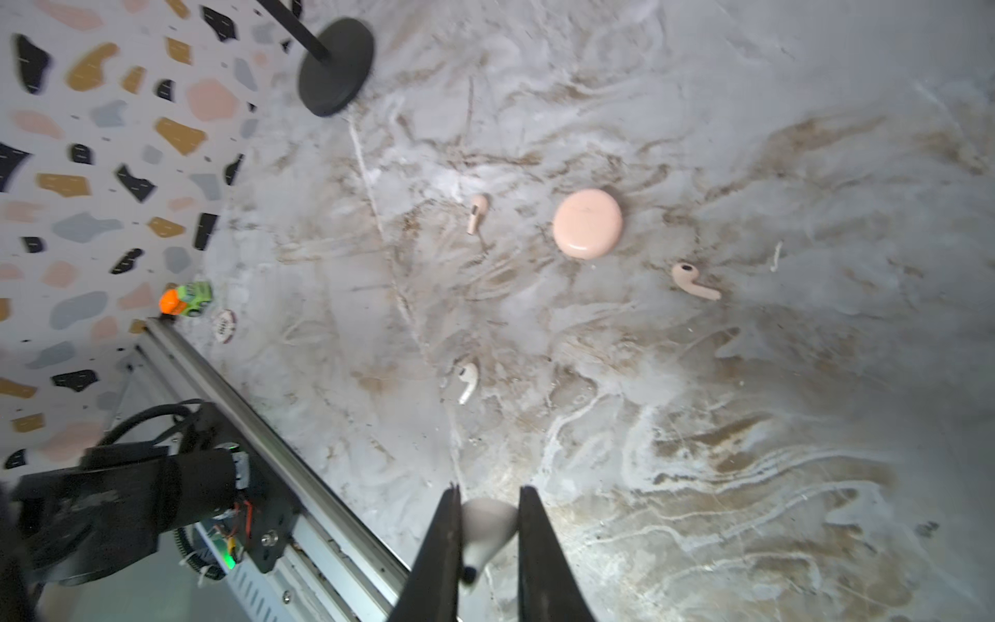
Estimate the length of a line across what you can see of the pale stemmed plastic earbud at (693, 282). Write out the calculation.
Actual size ~ 3.1 cm
Opposite edges: (675, 264), (709, 299)
Size in pixels = sqrt((709 - 675)**2 + (299 - 264)**2) = 49 px
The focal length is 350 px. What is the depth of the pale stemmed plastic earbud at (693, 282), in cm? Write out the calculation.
Distance = focal length * actual size / size in pixels = 350 * 3.1 / 49 = 22.1 cm
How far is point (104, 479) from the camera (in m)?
0.259
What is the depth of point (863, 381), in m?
0.192
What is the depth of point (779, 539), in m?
0.195
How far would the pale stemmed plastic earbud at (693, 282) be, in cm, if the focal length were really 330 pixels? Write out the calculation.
Distance = focal length * actual size / size in pixels = 330 * 3.1 / 49 = 20.9 cm
